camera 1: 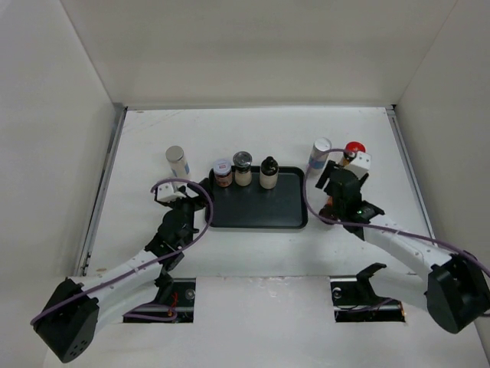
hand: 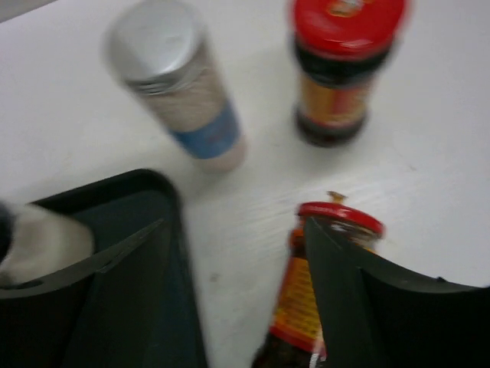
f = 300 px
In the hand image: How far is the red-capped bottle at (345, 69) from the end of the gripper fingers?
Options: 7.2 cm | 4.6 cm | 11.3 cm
11.3 cm
